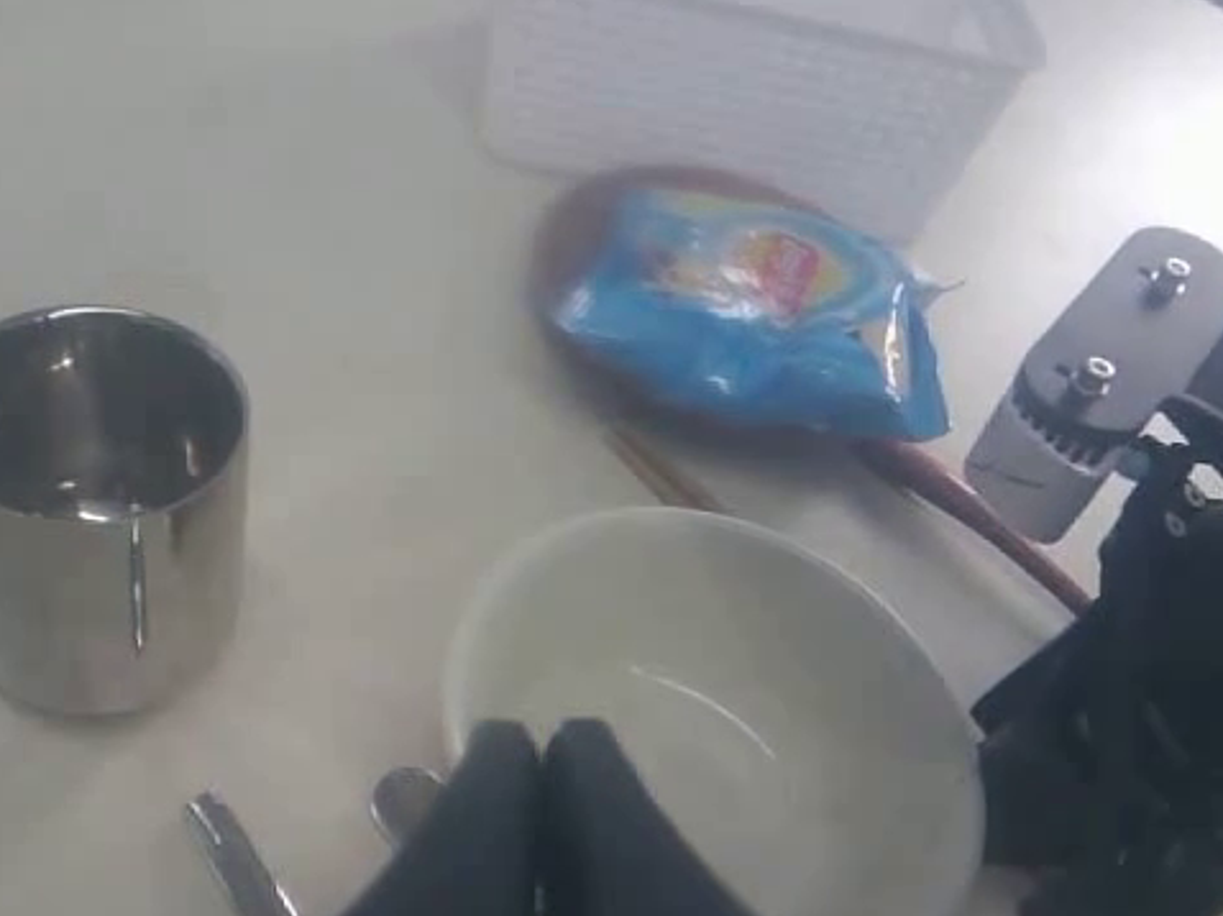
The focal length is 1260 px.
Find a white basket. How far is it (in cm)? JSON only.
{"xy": [837, 72], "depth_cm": 50.3}
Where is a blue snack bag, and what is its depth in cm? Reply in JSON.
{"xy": [750, 313], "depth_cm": 42.5}
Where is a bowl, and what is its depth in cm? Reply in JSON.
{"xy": [791, 725], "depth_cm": 36.3}
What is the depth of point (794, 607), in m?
0.36
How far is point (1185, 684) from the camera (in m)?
0.29
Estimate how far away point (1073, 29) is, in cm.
81.2
